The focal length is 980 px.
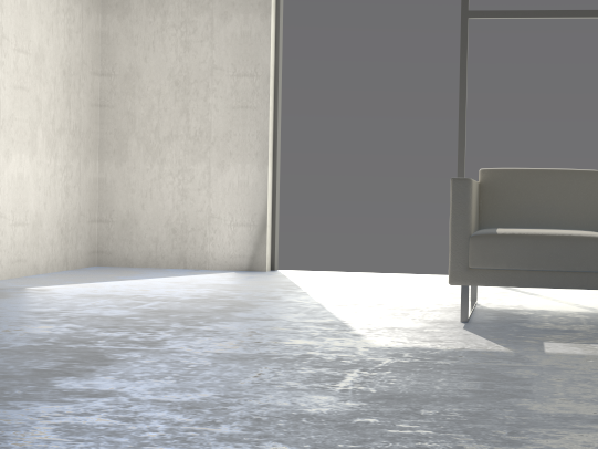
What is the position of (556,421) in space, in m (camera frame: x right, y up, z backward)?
(0.58, -0.44, -2.17)

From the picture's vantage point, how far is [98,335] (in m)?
3.49

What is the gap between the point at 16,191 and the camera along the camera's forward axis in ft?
19.1

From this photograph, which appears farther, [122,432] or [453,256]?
[453,256]

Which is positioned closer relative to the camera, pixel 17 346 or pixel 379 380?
pixel 379 380

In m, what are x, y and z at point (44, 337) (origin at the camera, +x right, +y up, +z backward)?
(-0.86, -0.38, -3.42)

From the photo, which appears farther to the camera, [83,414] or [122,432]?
[83,414]

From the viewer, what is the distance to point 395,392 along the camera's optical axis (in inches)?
98.7

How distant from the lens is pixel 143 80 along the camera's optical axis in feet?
22.2

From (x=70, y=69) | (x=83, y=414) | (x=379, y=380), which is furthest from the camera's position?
(x=70, y=69)

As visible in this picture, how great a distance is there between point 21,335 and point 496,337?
1.67 metres

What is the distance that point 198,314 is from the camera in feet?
13.6

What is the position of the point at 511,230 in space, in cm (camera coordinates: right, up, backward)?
(87, -3, -397)

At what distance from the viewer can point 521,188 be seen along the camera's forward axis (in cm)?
447

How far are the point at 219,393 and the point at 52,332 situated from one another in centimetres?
127

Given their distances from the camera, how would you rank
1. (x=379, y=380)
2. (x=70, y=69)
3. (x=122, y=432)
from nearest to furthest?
(x=122, y=432) < (x=379, y=380) < (x=70, y=69)

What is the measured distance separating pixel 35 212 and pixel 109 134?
101 centimetres

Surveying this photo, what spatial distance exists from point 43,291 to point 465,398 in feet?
10.3

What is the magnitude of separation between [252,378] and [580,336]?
4.83 feet

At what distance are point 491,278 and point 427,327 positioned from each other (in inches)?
14.5

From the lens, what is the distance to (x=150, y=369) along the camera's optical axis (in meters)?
2.81

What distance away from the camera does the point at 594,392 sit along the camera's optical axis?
2517mm

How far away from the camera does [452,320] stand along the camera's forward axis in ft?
13.3
